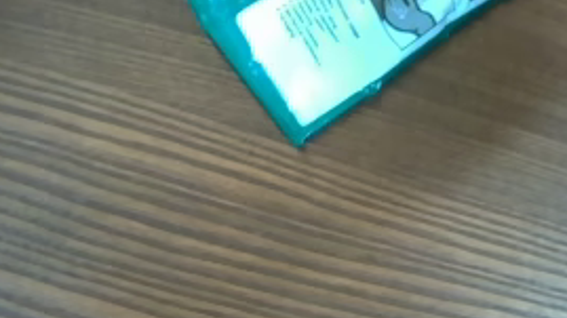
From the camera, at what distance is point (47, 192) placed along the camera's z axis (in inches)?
11.94

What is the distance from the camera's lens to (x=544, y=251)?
355 millimetres

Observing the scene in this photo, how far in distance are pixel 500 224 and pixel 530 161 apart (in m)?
0.038

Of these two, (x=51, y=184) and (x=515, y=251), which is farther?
(x=515, y=251)

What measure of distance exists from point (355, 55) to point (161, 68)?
91 mm

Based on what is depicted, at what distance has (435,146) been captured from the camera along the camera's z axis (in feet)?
1.134

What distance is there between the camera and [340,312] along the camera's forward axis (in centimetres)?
32.9

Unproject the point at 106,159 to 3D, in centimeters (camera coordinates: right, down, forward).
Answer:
(-7.9, 0.0, 31.0)

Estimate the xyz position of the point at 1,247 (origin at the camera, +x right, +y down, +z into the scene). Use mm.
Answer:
(-121, 38, 298)

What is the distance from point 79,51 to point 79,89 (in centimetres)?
1.7

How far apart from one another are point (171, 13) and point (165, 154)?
0.066 meters

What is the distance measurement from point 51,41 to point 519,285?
259 millimetres

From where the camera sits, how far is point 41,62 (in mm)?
307

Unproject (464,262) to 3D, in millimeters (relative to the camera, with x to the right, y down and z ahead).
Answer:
(93, 53, 345)

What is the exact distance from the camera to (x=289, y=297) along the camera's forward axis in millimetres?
324

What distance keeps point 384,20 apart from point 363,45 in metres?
0.017

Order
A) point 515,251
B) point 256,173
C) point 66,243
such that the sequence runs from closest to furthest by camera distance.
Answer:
1. point 66,243
2. point 256,173
3. point 515,251

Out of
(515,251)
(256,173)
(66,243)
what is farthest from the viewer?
(515,251)

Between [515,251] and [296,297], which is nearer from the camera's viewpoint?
[296,297]

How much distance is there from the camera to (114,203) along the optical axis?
30.9 centimetres

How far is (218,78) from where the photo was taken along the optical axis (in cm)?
32.4

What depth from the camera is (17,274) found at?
298 mm

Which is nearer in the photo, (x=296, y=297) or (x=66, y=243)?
(x=66, y=243)
